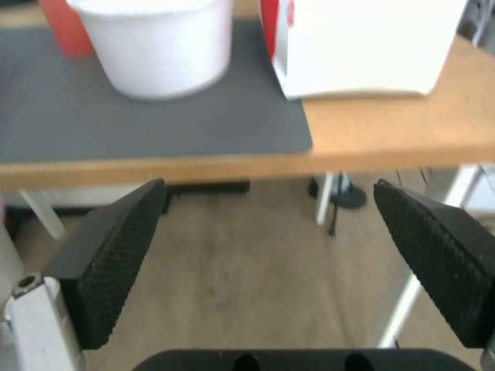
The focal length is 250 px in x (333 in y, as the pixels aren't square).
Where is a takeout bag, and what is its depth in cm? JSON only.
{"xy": [361, 46], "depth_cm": 30.6}
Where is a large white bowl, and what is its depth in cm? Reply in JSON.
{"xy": [154, 46], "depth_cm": 29.5}
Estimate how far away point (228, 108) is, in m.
0.328
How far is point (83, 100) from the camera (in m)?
0.349
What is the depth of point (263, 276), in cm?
109.2
